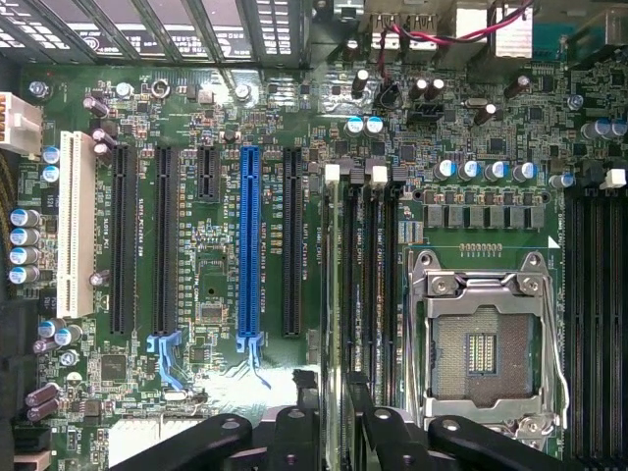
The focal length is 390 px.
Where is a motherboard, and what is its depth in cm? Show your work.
Pixel: (211, 265)
Edges: (21, 267), (563, 263)
Size in pixels = √((563 − 21)² + (267 − 263)²) = 542 px
Physical size ≈ 26.8 cm
Distance from the camera = focal length × physical size / size in pixels = 390 × 26.8 / 542 = 19.3 cm
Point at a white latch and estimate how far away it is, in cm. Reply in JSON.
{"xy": [332, 173], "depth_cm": 17.5}
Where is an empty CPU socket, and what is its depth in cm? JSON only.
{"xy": [488, 340], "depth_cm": 19.3}
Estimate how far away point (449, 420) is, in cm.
9.7
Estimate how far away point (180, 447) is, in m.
0.081
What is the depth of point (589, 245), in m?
0.196
